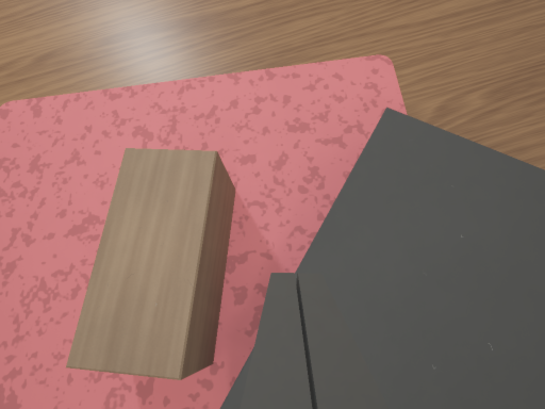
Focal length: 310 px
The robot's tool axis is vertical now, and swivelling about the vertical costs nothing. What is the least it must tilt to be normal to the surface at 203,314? approx. 90 deg
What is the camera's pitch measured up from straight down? approx. 21 deg
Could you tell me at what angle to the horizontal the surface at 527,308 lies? approx. 0 deg
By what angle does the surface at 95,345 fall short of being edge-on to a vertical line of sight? approx. 90 deg
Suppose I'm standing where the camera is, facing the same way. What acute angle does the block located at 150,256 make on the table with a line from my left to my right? approx. 85 deg
